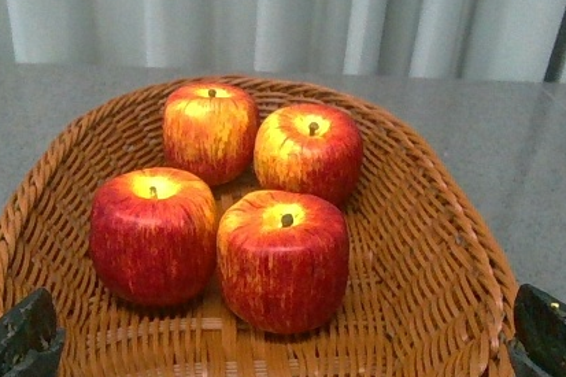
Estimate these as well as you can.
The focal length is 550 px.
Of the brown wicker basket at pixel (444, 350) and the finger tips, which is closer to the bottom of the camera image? The brown wicker basket at pixel (444, 350)
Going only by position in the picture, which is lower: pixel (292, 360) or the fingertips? Pixel (292, 360)
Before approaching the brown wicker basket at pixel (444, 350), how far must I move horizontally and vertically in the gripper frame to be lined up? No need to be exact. Right by 3 inches, then down by 4 inches
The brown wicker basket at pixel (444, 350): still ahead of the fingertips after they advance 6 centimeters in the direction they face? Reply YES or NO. YES
